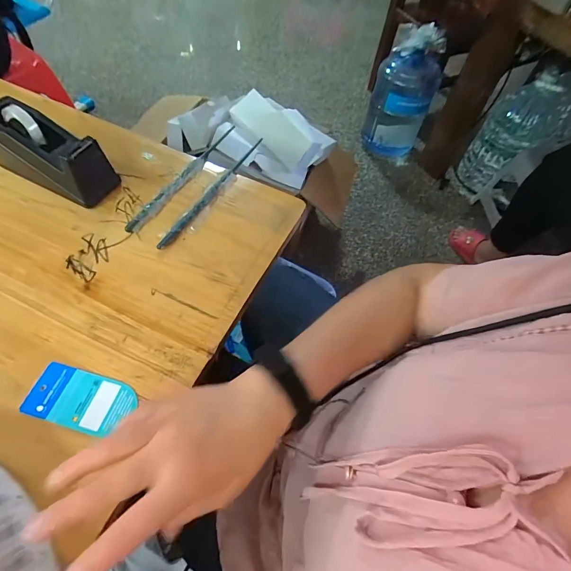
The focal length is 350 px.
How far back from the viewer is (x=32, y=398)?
1.005 feet

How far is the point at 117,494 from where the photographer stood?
0.753ft

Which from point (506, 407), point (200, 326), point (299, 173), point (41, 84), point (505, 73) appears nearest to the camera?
point (506, 407)

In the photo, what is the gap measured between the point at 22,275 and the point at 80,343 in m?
0.112

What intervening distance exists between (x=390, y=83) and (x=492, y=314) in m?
1.478

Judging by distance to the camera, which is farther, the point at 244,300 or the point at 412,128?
the point at 412,128

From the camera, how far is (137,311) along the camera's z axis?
35.7 centimetres

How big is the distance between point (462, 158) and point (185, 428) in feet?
5.938

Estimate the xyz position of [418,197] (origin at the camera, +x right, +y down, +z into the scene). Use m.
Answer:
(0.597, -0.397, 1.574)

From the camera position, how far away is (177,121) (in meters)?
1.016

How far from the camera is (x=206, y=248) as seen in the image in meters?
0.407

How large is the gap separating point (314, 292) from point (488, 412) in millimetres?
468

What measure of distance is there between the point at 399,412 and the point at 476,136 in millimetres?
1637

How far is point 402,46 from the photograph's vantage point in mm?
1414

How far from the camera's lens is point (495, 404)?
0.225m

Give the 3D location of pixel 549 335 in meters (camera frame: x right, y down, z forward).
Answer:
(0.177, 0.034, 0.235)

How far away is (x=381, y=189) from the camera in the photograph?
1574mm

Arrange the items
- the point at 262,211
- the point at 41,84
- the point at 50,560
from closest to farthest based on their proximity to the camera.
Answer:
1. the point at 50,560
2. the point at 262,211
3. the point at 41,84

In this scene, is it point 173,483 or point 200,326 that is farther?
point 200,326

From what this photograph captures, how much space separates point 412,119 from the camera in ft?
5.014

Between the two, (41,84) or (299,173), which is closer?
(299,173)

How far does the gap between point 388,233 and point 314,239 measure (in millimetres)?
339

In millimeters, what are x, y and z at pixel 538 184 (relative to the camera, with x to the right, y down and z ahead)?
(813, -323, 1126)
